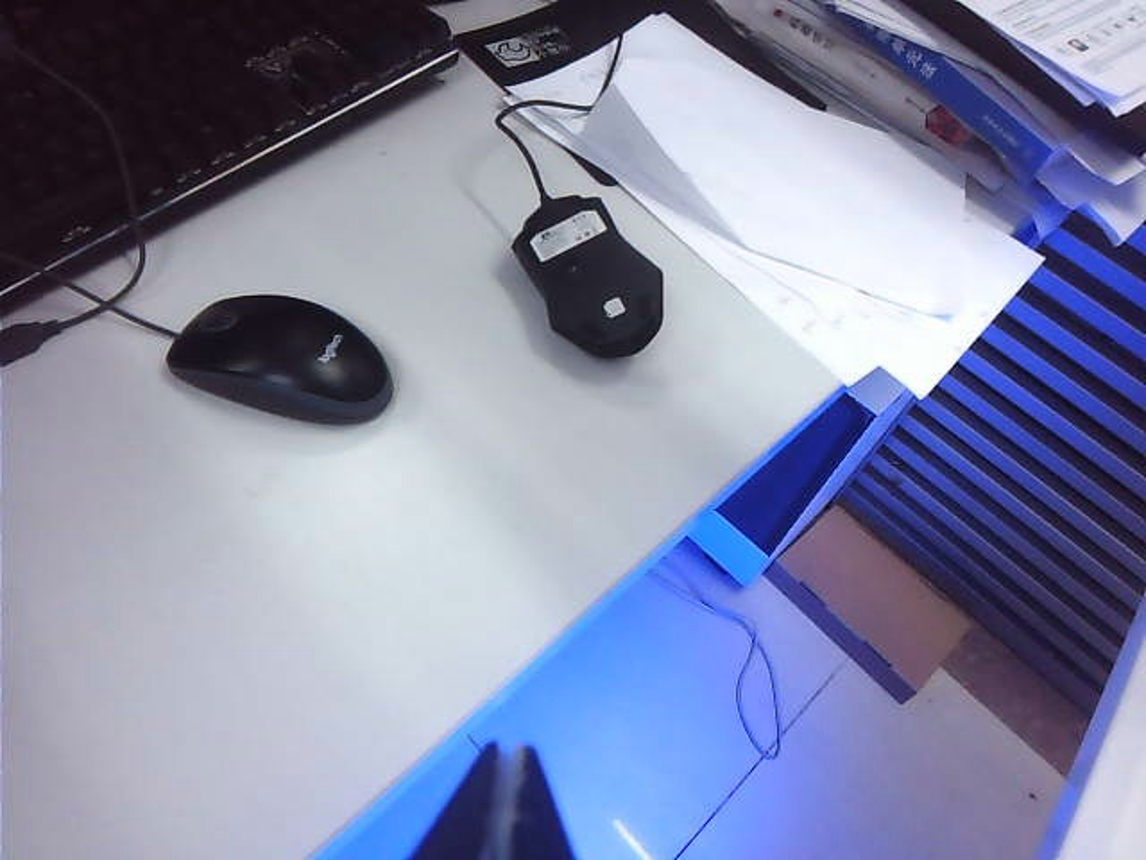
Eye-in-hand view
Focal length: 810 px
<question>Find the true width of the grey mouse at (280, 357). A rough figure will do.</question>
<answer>6cm</answer>
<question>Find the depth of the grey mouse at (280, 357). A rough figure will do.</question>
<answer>40cm</answer>
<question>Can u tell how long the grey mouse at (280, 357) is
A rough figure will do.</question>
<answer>11cm</answer>
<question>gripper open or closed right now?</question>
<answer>The gripper looks closed, with its dark fingers together at the bottom edge.</answer>
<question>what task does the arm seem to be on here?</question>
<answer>It's not certain, but it could be about to pick up or move something on the desk, and nothing is being held yet.</answer>
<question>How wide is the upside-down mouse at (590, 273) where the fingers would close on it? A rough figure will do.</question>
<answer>6cm</answer>
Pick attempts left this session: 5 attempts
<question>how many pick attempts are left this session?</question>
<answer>There are 5 attempts left this session.</answer>
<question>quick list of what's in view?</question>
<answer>Two mice, cables, loose papers, a stack of books and papers, a black laptop-like object, a white desk, a cardboard-coloured panel</answer>
